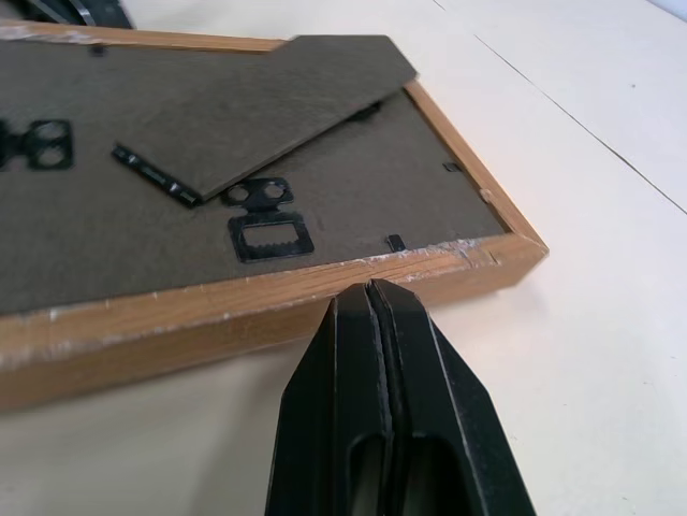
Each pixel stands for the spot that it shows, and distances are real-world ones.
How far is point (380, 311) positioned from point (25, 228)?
8.4 centimetres

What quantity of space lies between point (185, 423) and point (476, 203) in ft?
0.388

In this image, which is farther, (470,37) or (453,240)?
(470,37)

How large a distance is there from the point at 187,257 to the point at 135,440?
0.153ft

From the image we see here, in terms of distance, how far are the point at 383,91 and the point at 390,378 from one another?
143 millimetres

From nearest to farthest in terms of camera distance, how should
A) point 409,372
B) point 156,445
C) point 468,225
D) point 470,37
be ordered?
point 409,372
point 156,445
point 468,225
point 470,37

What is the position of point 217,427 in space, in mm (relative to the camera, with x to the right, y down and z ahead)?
(-31, 44, 110)

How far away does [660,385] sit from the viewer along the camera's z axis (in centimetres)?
15.2

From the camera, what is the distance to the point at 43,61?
138 millimetres

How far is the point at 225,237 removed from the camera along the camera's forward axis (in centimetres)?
11.1

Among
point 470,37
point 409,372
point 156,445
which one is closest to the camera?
point 409,372

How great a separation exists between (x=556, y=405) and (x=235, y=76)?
0.159 m

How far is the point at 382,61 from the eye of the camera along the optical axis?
19.2 cm

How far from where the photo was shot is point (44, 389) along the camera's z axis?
88mm

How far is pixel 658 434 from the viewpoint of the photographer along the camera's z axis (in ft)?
0.455

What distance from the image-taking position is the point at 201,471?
4.02 inches

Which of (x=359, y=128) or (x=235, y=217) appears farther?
(x=359, y=128)

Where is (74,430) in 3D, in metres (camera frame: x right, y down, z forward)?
(-0.064, 0.042, 0.101)

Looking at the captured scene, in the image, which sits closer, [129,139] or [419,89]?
[129,139]

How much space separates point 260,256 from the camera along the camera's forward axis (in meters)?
0.110

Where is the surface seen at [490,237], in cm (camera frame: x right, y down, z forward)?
(5.1, -0.7, 14.2)

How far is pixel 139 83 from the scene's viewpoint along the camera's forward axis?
0.144 meters

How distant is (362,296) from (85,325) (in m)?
0.057
